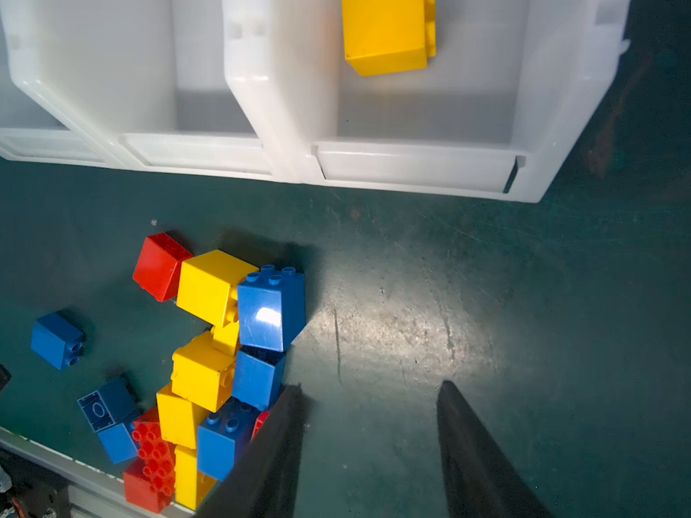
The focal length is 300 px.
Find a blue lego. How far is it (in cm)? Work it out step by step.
Position in the image: (270, 295)
Edges: (238, 308), (304, 308)
Size in pixels = 304 - 238 = 66 px
Physical size: about 4.3 cm
Depth = focal length * physical size / size in pixels = 300 * 4.3 / 66 = 19.5 cm
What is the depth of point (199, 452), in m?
0.226
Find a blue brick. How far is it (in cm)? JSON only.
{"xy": [225, 429], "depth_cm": 22.0}
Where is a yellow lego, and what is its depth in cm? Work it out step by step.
Position in the image: (390, 9)
Edges: (343, 28), (435, 28)
Size in pixels = 435 - 343 = 92 px
Physical size: about 4.3 cm
Depth = focal length * physical size / size in pixels = 300 * 4.3 / 92 = 14.0 cm
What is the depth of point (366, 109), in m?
0.179
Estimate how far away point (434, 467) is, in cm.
21.3
